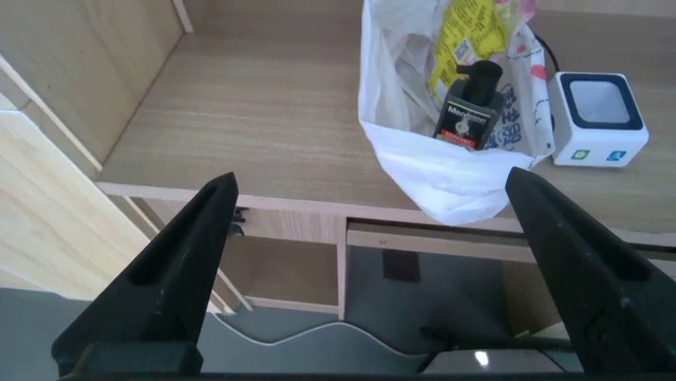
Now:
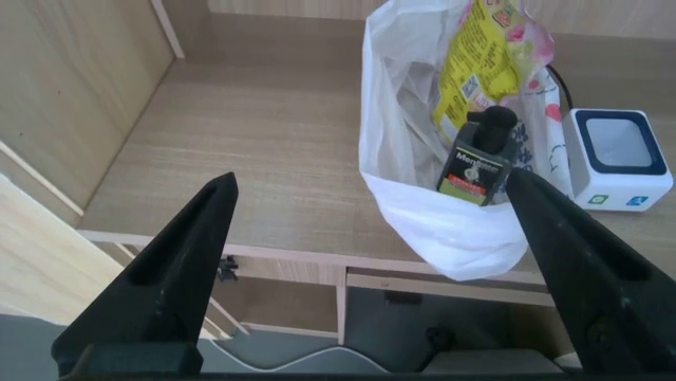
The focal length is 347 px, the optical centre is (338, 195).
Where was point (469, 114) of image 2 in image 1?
[459, 68]
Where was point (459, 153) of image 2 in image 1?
[451, 107]
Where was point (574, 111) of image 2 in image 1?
[559, 74]
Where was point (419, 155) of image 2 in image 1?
[415, 116]
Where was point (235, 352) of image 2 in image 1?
[238, 327]
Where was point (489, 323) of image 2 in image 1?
[485, 300]
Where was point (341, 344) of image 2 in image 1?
[342, 319]
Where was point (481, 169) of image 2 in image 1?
[470, 122]
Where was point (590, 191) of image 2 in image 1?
[573, 145]
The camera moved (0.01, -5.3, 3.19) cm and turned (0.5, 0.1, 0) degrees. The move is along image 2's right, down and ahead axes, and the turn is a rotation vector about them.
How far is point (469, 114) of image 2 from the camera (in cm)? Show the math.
Match in image 1: (459, 68)
Lens distortion: small
Corrected for the turn = (459, 68) rotated by (-0.5, -0.1, 0) degrees = (458, 71)
Disparity in y = 71 - 114 = -43 px
Pixels from centre = 71 - 195 = -124 px
Depth = (focal length * move down - pixels from centre * move ahead) / disparity = (347 * (-5.3) - (-124) * 3.19) / (-43) = (-1839.1 - (-395.56)) / (-43) = -1443.54 / (-43) = 33.6 cm
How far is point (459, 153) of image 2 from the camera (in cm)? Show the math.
Match in image 1: (451, 107)
Lens distortion: small
Corrected for the turn = (451, 107) rotated by (-0.5, -0.1, 0) degrees = (450, 110)
Disparity in y = 110 - 153 = -43 px
Pixels from centre = 110 - 195 = -85 px
Depth = (focal length * move down - pixels from centre * move ahead) / disparity = (347 * (-5.3) - (-85) * 3.19) / (-43) = (-1839.1 - (-271.15)) / (-43) = -1567.95 / (-43) = 36.5 cm
